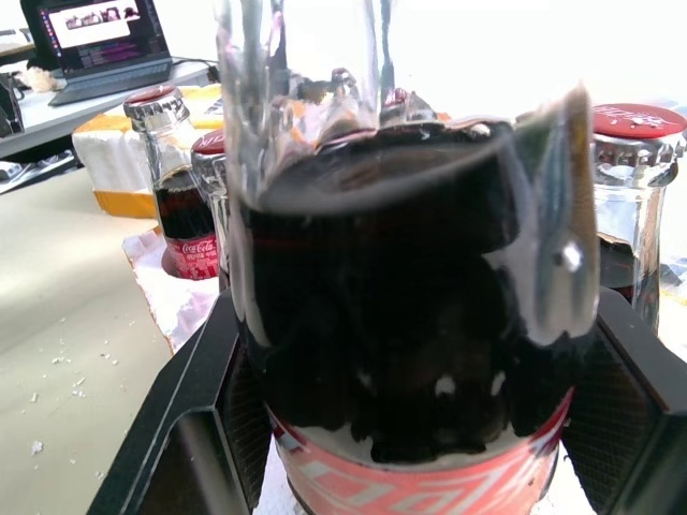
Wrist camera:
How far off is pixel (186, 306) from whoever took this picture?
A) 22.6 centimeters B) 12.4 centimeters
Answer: A)
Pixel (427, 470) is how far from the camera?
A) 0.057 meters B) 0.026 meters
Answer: A)
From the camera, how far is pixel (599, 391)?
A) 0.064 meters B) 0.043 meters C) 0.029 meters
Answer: A)
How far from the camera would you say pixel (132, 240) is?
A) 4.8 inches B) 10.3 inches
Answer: B)
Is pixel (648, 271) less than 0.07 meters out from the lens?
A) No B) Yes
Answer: A)
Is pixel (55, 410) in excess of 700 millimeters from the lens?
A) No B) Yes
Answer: A)
